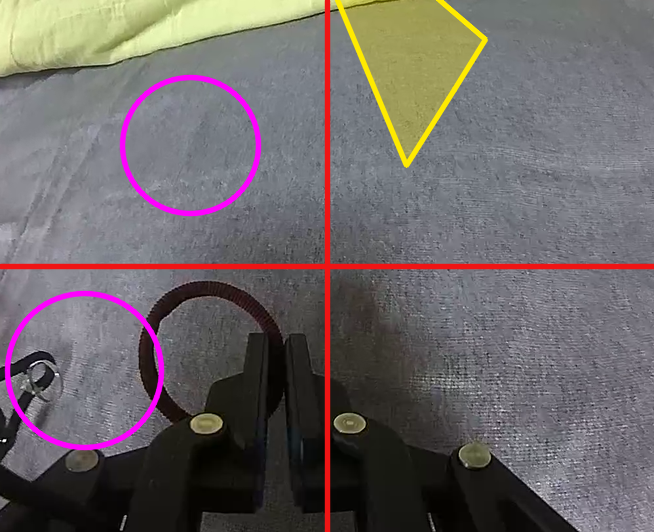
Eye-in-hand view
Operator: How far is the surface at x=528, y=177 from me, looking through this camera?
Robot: 177 mm.
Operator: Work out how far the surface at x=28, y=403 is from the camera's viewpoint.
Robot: 149 mm.
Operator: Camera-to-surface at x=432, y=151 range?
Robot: 194 mm.
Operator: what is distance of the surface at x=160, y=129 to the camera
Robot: 252 mm.
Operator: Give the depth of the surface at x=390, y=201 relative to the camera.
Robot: 183 mm.
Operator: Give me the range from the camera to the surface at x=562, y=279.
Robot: 149 mm.
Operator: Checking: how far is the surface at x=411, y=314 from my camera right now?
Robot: 153 mm.
